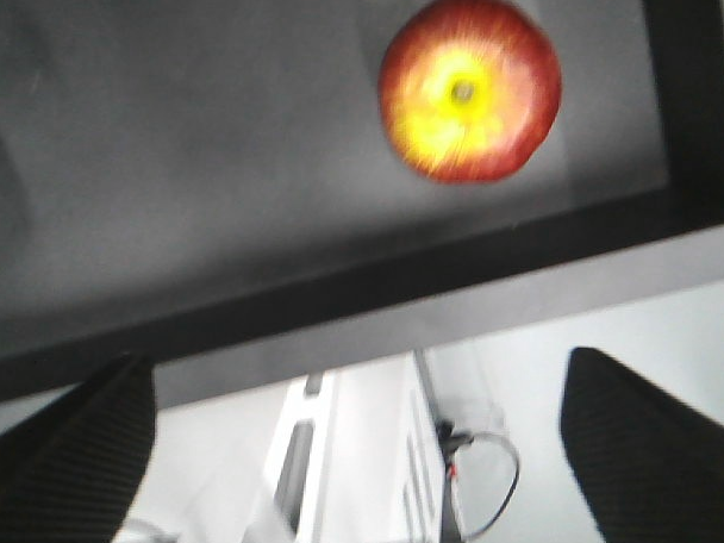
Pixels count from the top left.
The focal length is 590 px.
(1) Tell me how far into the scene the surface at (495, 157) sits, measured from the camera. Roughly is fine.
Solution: 9 inches
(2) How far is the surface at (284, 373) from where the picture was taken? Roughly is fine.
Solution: 11 inches
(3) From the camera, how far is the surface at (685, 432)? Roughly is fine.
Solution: 3 inches
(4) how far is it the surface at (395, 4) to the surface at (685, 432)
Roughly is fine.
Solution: 9 inches
